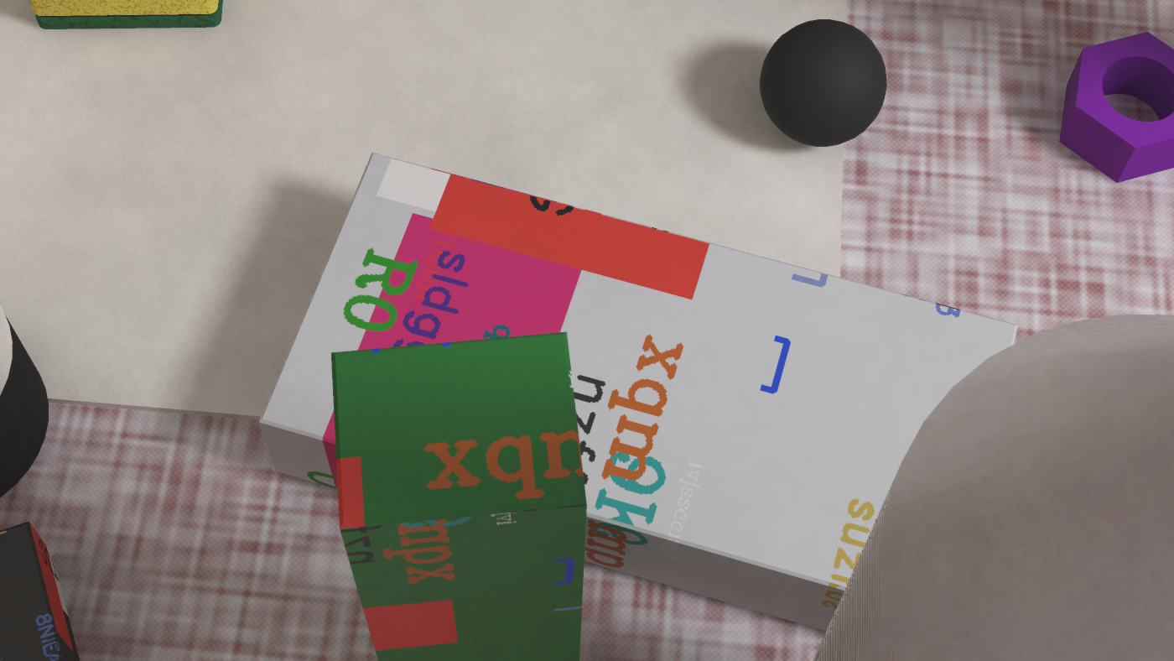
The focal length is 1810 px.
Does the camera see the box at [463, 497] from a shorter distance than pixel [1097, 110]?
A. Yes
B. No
A. Yes
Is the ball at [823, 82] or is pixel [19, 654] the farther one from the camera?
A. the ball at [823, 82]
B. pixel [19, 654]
A. the ball at [823, 82]
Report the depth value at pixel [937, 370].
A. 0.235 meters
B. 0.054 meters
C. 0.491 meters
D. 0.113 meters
C. 0.491 meters
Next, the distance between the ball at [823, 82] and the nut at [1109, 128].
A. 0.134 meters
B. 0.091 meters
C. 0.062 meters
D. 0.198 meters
B. 0.091 meters
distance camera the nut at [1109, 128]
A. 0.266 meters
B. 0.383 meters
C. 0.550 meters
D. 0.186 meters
C. 0.550 meters
